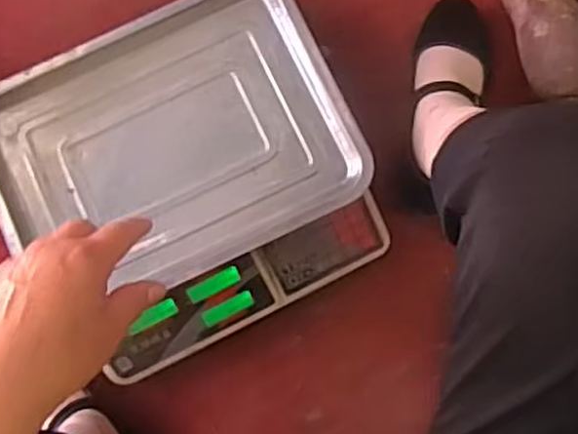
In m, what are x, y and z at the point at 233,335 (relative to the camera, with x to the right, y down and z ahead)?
(-0.060, 0.126, 0.770)

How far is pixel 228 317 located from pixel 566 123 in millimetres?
464

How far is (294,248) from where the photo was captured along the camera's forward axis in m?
0.735

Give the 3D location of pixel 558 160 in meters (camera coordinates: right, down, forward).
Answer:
(0.137, -0.029, 0.367)

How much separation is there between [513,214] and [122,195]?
16.88 inches

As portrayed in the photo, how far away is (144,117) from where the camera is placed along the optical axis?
2.335 ft

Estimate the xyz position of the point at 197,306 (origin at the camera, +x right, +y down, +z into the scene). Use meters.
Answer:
(-0.094, 0.091, 0.730)

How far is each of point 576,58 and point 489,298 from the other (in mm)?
425

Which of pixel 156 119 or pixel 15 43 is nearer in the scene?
pixel 156 119

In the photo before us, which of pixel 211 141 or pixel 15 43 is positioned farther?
pixel 15 43

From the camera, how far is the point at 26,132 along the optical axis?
709mm

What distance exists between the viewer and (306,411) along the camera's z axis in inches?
30.68

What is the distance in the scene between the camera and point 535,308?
14.66 inches

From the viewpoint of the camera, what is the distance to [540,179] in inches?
14.62

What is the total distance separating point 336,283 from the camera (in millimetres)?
777

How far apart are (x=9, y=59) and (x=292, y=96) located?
1.204 feet

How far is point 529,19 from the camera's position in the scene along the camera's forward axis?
2.484ft

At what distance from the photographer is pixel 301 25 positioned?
698mm

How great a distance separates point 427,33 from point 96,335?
0.554m
